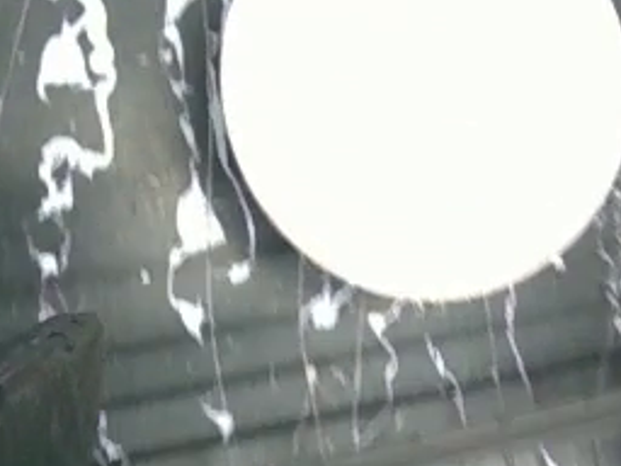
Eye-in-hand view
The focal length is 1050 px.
From the lens, the point at (207, 258) is about 32.9 centimetres away.
From the camera's viewpoint, the closer of the point at (204, 105) and the point at (389, 268) is the point at (389, 268).
As far as I can tell, the point at (197, 74) is 32.7 centimetres from the camera.
